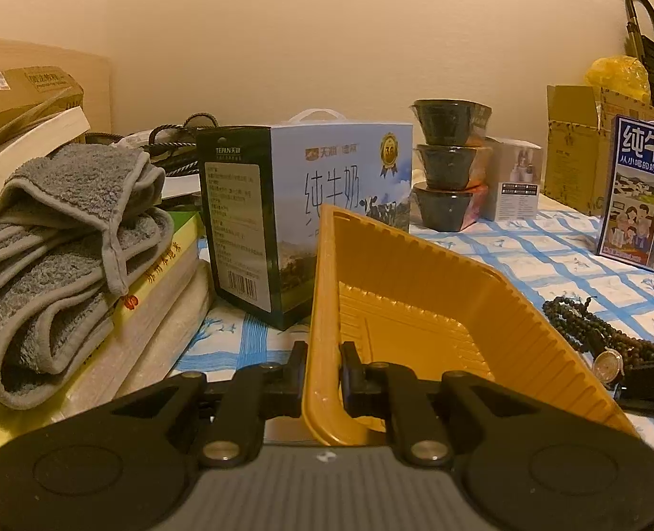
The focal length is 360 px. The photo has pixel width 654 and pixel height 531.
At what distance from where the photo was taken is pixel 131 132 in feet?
3.707

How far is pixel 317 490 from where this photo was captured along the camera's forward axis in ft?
0.164

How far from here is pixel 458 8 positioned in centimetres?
102.3

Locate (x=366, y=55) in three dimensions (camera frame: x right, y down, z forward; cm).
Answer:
(14.3, -74.6, 110.0)

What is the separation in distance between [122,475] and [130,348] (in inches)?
7.96

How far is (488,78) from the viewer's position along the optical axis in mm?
1147

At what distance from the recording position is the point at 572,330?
1.064 feet

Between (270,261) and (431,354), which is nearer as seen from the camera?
(431,354)

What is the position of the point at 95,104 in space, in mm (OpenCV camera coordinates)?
(-824, -572, 966)

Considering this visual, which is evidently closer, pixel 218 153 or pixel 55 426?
pixel 55 426

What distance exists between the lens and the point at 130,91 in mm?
1065

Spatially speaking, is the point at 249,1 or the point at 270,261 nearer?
the point at 270,261

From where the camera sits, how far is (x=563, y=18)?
1.003 meters

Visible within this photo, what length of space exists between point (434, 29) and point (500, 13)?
1.052 ft

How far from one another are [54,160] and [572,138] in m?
1.237

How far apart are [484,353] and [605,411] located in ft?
0.482

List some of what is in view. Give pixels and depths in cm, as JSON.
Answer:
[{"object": "yellow tray", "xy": [412, 294], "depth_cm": 34.9}, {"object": "small watch", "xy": [609, 370], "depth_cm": 24.2}]

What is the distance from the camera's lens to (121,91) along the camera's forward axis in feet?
3.479
